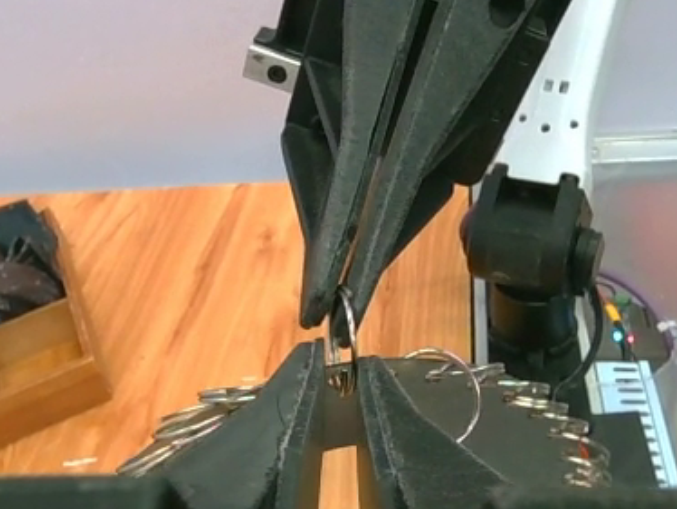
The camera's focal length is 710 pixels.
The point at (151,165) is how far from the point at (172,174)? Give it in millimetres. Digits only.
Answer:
29
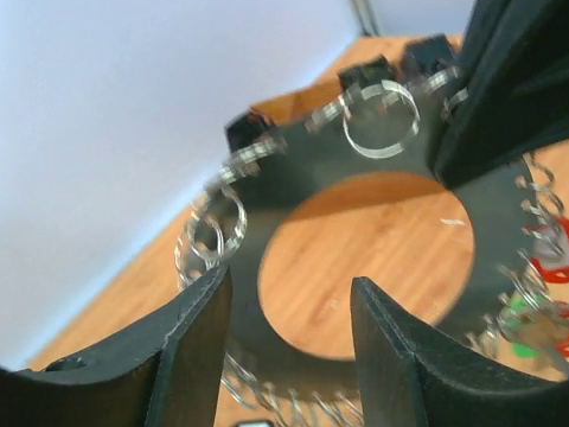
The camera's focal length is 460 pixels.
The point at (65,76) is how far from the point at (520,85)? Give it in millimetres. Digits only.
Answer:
616
